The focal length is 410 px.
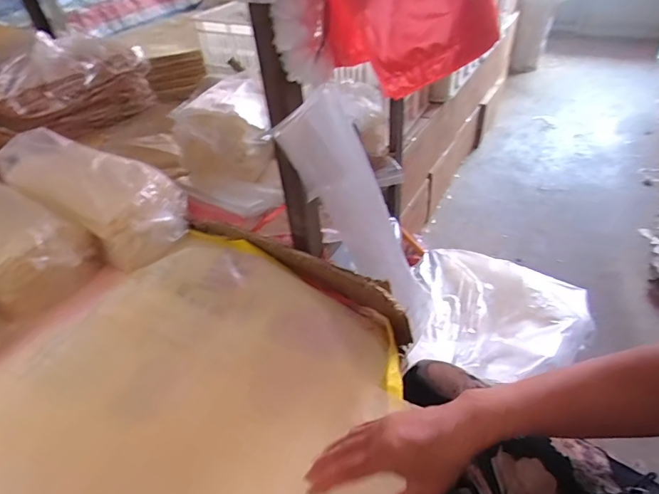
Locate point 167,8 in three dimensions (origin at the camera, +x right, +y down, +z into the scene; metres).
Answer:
(-0.885, -1.302, 2.237)

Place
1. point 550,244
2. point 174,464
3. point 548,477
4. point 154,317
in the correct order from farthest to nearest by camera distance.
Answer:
point 550,244
point 154,317
point 548,477
point 174,464

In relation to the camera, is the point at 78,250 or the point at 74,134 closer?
the point at 78,250

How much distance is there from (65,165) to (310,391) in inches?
20.19

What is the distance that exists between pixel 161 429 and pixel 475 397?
0.343m

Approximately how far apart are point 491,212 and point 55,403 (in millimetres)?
1461

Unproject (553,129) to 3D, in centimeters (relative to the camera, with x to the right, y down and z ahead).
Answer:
(110.3, -58.1, 202.6)

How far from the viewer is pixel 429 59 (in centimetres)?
34.1

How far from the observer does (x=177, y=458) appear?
44.2 centimetres

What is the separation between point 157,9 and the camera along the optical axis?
2.203m

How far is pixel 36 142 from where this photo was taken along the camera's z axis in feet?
2.190

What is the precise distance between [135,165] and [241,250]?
8.23 inches

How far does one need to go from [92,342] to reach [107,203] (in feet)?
0.644

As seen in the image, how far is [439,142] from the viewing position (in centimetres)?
149.8

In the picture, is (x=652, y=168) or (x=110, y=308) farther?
(x=652, y=168)

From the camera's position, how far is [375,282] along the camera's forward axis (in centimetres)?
53.2

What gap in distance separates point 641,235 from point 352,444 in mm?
1465

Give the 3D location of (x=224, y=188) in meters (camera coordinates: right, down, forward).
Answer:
(-0.196, -0.108, 0.764)

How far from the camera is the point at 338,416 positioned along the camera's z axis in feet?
1.578

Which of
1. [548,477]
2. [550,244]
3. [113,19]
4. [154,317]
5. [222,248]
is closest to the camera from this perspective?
[548,477]

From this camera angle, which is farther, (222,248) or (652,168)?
(652,168)

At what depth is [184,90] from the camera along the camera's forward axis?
4.422ft

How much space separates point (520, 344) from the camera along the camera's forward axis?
795 mm
